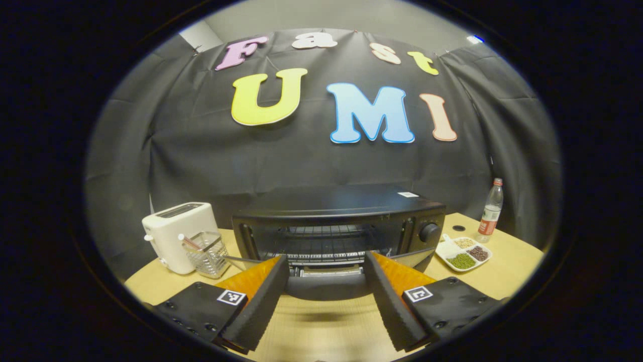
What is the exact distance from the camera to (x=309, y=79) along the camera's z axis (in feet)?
1.861

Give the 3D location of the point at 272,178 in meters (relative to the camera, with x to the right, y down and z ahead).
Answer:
(-0.185, -0.022, 0.579)

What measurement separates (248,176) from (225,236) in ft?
0.938

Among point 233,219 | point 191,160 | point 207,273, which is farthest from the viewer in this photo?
point 191,160

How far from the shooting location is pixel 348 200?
11.56 inches

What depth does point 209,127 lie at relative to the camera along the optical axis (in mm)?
523

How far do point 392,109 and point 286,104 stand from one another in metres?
0.451

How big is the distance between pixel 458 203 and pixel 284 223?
84.0 cm

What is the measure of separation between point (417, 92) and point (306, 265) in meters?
0.936

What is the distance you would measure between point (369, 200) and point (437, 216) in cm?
13.1

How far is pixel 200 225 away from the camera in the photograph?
0.343 metres

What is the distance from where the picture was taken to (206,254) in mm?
262

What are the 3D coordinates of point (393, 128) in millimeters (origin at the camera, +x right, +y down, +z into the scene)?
(302, -264, 589)

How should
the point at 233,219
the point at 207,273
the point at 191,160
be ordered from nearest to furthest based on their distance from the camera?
1. the point at 233,219
2. the point at 207,273
3. the point at 191,160

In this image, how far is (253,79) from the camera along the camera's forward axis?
0.549 m

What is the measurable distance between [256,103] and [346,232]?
655mm

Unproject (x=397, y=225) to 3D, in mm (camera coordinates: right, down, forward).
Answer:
(136, 85, 256)

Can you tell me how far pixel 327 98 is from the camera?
1.878ft

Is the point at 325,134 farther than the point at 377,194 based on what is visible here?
Yes

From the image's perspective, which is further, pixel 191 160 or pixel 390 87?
pixel 390 87

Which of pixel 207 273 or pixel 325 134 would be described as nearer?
pixel 207 273

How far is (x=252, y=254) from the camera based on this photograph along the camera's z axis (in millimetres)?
245

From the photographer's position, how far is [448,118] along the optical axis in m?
0.595
